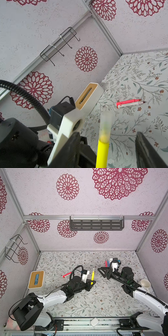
Tell me how far into the scene the spot at [45, 90] sits, measured from the camera. [cm] Format: JSON
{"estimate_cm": 73.6}
what depth is the translucent pen cap at [105, 123] at
[cm] Format: JSON
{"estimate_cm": 13.8}
The wooden-topped tissue box at [88, 96] is it farther from camera than the spot at [95, 158]? Format: JSON
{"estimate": true}
Estimate the camera's range to the spot at [33, 136]. [cm] Format: JSON
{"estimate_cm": 24.6}
ok so the spot at [24, 50] and the red pen at [125, 102], which one is further away from the camera in this shot
Format: JSON
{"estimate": "spot at [24, 50]"}
For my depth test, please say which of the spot at [8, 152] and the spot at [61, 130] is the farther object. Format: JSON
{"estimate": "spot at [8, 152]"}
